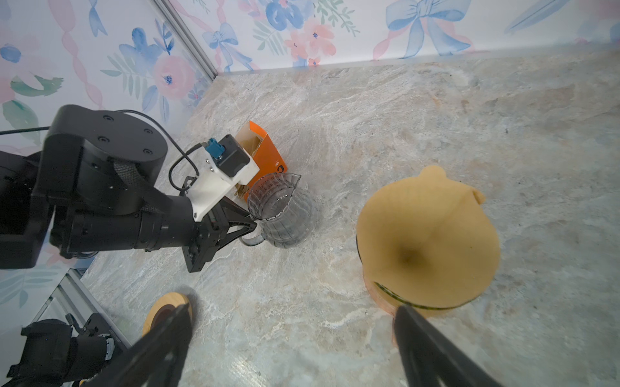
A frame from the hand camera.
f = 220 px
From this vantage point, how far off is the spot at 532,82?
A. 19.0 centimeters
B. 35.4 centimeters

B

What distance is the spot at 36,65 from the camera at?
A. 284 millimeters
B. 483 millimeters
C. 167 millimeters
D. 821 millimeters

B

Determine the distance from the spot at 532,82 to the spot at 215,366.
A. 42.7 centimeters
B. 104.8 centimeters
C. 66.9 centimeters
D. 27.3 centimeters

C

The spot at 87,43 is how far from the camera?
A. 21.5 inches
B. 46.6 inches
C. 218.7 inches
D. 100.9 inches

A

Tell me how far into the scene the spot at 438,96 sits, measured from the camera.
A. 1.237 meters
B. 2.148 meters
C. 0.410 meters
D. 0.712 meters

C

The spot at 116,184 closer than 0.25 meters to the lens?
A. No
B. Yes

B

